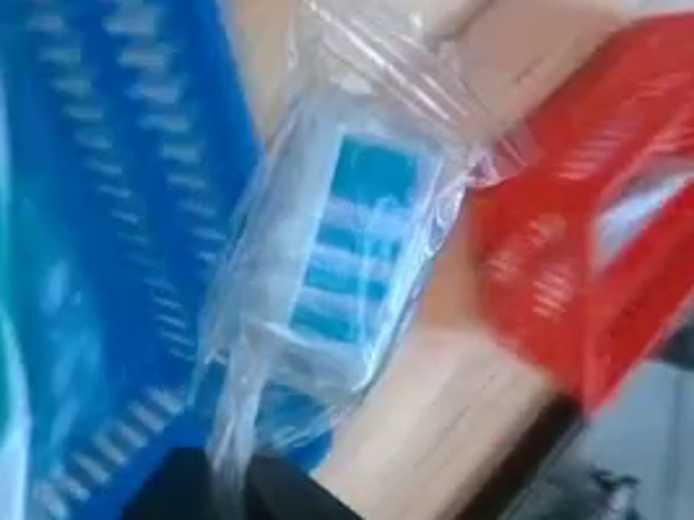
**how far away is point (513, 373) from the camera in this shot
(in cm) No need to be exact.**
Roughly 44 cm

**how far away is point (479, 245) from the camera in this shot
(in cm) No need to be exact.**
Roughly 37 cm

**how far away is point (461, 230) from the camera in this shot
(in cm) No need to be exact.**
Roughly 36 cm

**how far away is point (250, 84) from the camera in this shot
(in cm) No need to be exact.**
Roughly 24 cm

